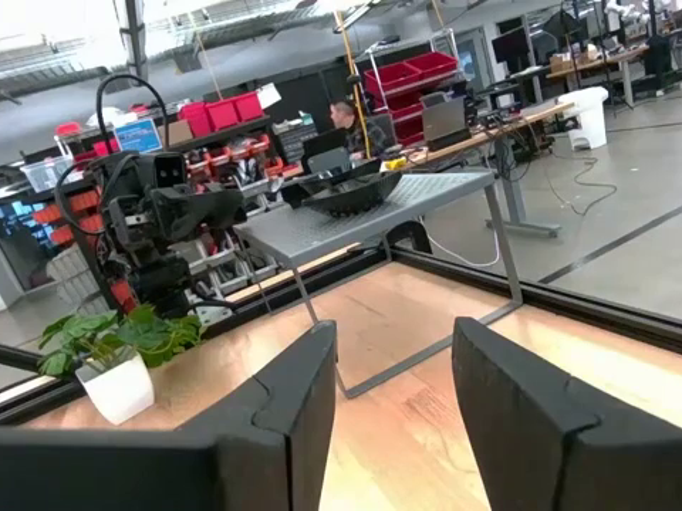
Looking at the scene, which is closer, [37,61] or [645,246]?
[645,246]

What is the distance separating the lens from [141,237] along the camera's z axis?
1.743 feet

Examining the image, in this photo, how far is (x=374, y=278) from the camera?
740 mm

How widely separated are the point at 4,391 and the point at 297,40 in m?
4.555

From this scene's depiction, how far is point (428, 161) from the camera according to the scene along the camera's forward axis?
248.0 centimetres

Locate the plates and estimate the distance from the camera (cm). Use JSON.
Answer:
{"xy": [344, 188], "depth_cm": 49.3}

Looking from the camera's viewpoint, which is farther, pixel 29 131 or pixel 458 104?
pixel 29 131

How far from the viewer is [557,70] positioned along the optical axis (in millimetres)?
4607

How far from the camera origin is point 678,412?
0.308 meters

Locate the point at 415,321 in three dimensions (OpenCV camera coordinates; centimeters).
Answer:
(9.1, 8.0, 55.6)

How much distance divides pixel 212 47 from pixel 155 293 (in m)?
4.325

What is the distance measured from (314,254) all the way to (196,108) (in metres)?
2.018

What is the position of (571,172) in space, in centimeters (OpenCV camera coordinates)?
(204.1, -73.4, 402.3)

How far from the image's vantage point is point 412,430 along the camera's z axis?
0.377m

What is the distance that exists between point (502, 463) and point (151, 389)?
22.25 inches

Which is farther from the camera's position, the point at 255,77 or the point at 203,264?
the point at 255,77

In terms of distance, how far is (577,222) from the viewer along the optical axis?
9.903 ft

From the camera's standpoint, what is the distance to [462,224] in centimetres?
353.7
